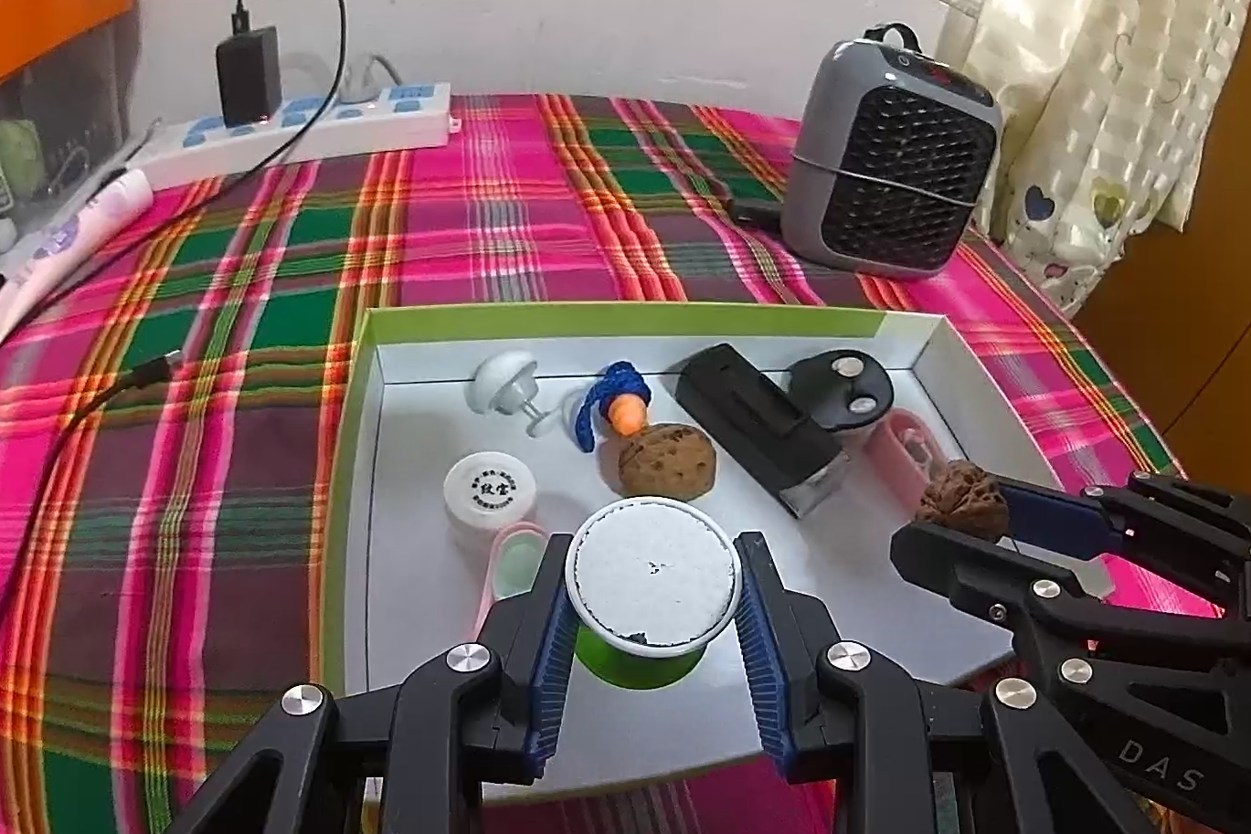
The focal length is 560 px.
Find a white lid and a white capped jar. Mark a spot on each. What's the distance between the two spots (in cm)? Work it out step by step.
White lid: pixel (652, 574), depth ~ 10.4 cm
White capped jar: pixel (490, 492), depth ~ 14.9 cm
Gap in the image plane ~ 4.6 cm
Depth gap = 14.9 - 10.4 = 4.5 cm
Distance = sqrt(gap in the image plane**2 + depth gap**2) = sqrt(4.6**2 + 4.5**2) = 6.4 cm
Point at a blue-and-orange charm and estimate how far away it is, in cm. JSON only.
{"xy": [621, 402], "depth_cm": 18.1}
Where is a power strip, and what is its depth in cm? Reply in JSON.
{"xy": [381, 125], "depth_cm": 30.6}
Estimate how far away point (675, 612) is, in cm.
9.9
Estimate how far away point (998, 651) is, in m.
0.161
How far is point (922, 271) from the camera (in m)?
0.303
